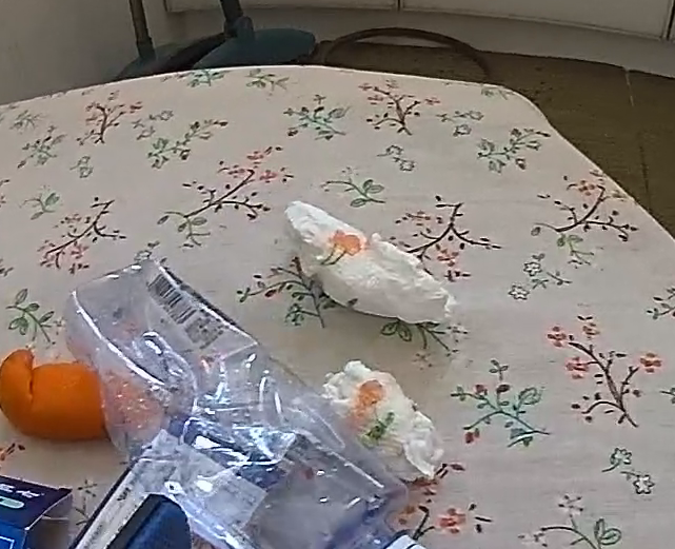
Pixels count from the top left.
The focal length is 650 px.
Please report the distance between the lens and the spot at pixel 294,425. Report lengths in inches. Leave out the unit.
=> 8.3
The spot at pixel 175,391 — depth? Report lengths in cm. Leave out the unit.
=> 22.4
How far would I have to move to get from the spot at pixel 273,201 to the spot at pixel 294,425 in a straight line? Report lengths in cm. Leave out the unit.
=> 16.7
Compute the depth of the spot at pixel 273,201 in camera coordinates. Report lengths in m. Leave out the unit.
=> 0.351
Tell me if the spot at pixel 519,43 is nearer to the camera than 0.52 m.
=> No.
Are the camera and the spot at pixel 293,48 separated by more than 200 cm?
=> No.
